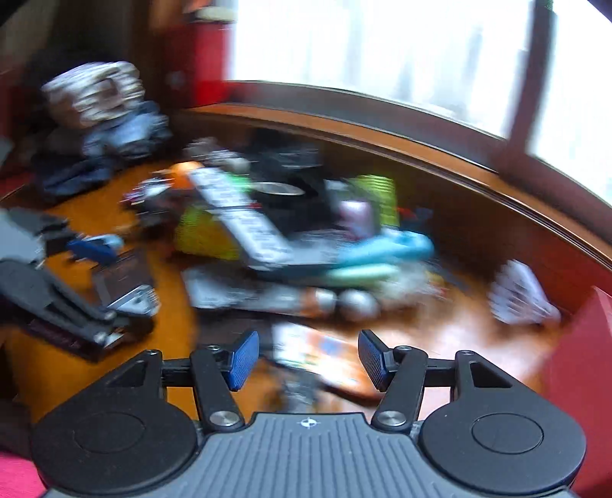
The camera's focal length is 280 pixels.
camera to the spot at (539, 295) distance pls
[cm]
22.8
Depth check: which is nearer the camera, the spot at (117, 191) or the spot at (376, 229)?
spot at (376, 229)
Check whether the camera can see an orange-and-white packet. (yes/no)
yes
